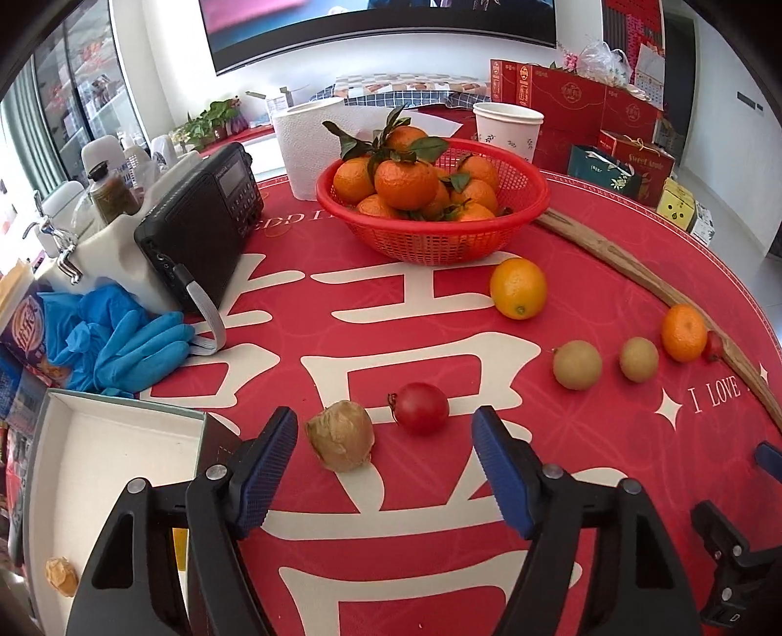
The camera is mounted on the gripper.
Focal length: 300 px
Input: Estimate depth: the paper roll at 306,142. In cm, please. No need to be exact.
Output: 23 cm.
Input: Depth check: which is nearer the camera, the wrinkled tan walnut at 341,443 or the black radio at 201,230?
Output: The wrinkled tan walnut.
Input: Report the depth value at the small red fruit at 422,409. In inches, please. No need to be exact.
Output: 5 in.
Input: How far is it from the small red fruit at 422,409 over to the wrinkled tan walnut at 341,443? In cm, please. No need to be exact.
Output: 4 cm.
